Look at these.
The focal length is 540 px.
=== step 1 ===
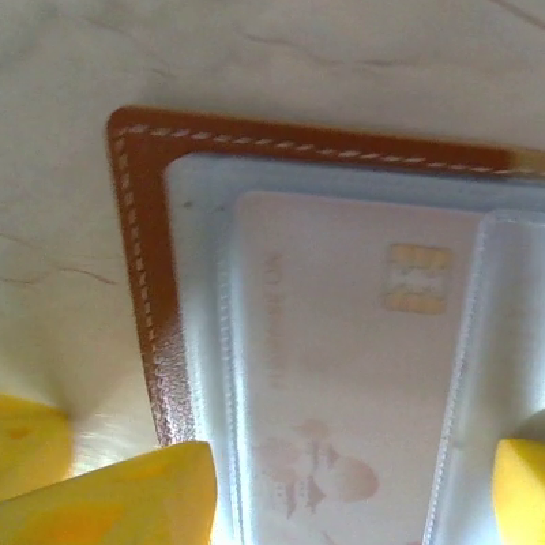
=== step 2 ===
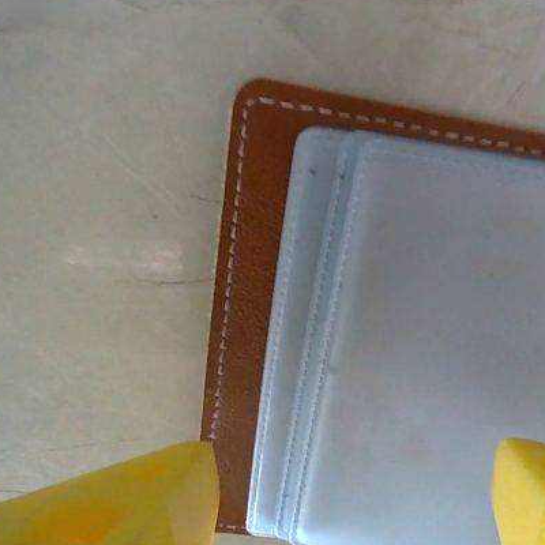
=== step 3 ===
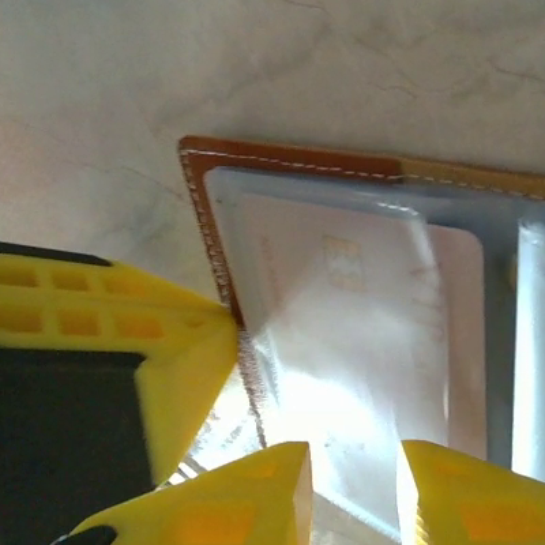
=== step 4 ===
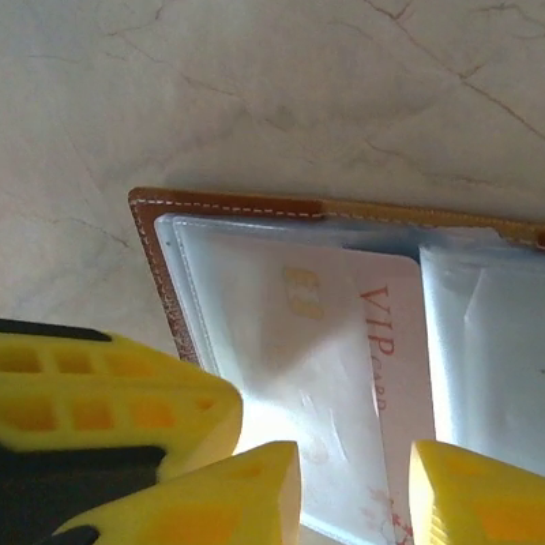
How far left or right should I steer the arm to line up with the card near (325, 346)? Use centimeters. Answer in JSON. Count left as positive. {"left_cm": 0.6}
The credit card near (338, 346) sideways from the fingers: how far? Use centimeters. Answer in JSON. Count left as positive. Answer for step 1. {"left_cm": 0.3}
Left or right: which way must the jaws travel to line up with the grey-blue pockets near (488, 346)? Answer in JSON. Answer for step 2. {"result": "right"}
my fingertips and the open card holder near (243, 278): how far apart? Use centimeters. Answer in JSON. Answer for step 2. {"result_cm": 4.1}
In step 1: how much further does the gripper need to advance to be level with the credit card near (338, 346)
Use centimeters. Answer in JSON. {"result_cm": 1.0}
